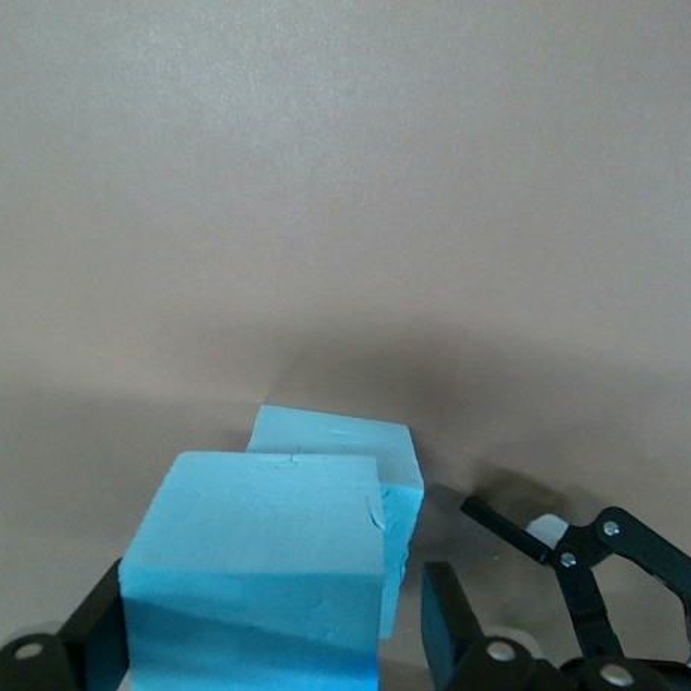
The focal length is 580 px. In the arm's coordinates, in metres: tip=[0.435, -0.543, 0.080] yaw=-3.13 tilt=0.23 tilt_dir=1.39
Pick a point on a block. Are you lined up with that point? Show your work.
Block: at (251, 566)
Going straight down, the gripper lands at: (284, 583)
Gap right in the image ≈ -0.005 m
Gap up in the image ≈ 0.023 m
Image right, in the arm's axes = (cos(yaw), sin(yaw)) = (cos(-3.13), sin(-3.13)) = (-1.000, -0.012)
Image up, in the arm's axes = (-sin(yaw), cos(yaw)) = (0.012, -1.000)
Move = gap right × image right + gap up × image up = -0.005 × (-1.000, -0.012) + 0.023 × (0.012, -1.000) = (0.005, -0.023) m
Target = tip + move = (0.435, -0.543) + (0.005, -0.023) = (0.440, -0.566) m
Distance to move = √(0.005² + (-0.023)²) = 0.024 m
Lined up (within 0.02 m)? 0.024 ≥ 0.02, so no
